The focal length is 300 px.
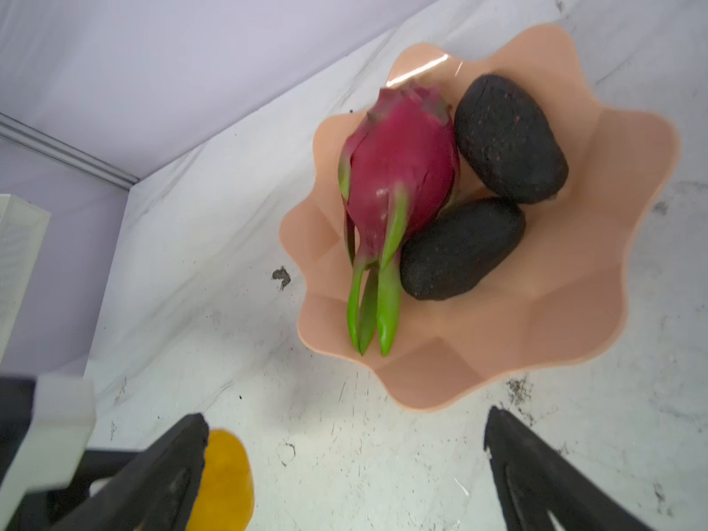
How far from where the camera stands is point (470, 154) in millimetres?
209

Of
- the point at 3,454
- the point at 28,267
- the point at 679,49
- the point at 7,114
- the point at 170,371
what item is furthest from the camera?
the point at 7,114

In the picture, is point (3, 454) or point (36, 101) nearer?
point (3, 454)

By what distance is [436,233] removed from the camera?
21.4 cm

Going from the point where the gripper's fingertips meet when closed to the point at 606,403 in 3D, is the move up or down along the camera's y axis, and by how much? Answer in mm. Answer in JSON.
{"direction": "down", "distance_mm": 28}

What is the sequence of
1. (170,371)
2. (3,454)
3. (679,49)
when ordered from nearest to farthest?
(3,454) < (679,49) < (170,371)

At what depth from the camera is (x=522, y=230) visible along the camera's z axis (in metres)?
0.20

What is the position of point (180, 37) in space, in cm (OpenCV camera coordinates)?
(-24.5, -30.0, 40.5)

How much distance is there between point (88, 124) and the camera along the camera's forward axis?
0.55m

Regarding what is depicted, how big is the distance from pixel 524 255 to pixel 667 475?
0.423 feet

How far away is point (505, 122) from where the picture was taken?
189 mm

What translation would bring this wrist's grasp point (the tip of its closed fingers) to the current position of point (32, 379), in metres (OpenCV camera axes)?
(-0.124, -0.007, 0.017)

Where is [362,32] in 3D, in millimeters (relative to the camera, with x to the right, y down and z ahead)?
(10, -295, 400)

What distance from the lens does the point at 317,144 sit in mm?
288

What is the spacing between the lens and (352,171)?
216 millimetres

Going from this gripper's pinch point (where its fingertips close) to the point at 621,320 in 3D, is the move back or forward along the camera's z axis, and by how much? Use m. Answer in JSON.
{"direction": "forward", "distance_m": 0.042}

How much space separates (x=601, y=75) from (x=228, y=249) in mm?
439

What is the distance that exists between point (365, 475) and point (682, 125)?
0.32 metres

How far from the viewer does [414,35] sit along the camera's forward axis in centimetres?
34.4

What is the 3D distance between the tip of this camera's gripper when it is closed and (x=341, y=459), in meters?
0.20

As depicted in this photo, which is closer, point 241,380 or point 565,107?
point 565,107

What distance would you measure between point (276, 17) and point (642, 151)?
1.377 feet

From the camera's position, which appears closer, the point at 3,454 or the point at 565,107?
the point at 3,454

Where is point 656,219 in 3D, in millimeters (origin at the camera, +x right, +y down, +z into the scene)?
(191, -27, 195)

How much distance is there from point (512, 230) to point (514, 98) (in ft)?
0.25

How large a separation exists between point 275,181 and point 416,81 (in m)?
0.23

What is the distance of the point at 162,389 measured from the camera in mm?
426
